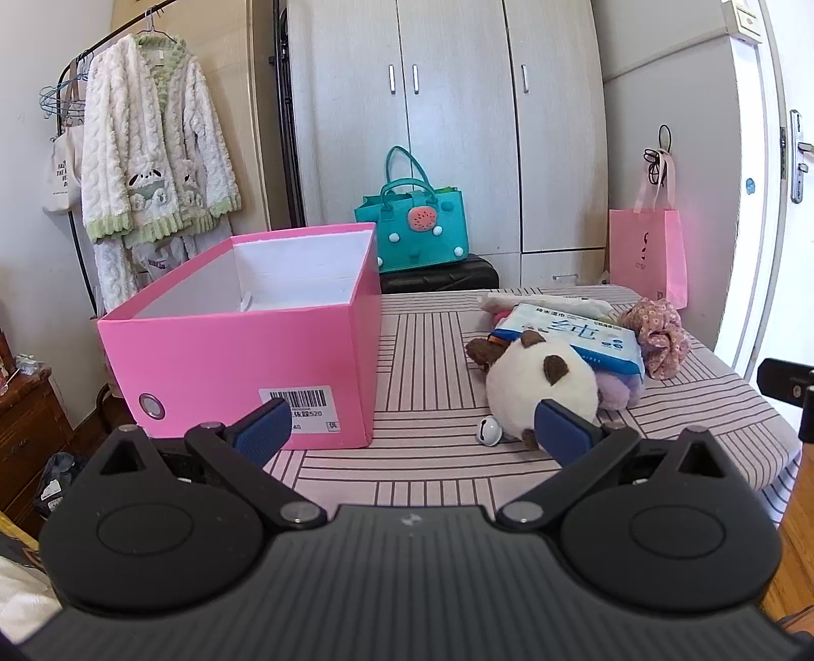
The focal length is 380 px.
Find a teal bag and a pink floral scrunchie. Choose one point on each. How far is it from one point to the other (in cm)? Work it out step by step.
Teal bag: at (422, 223), depth ~ 96.0 cm
Pink floral scrunchie: at (654, 322), depth ~ 29.1 cm
Difference across the image ~ 30.7 cm
Depth difference = 96.0 - 29.1 = 66.9 cm
Distance = sqrt(difference across the image**2 + depth difference**2) = sqrt(30.7**2 + 66.9**2) = 73.6 cm
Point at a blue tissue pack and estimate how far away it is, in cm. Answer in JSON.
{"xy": [609, 347], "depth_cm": 25.8}
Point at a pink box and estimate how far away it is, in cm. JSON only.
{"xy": [269, 313], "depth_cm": 20.3}
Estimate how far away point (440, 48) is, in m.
0.934
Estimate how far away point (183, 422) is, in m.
0.238
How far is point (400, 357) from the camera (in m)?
0.364
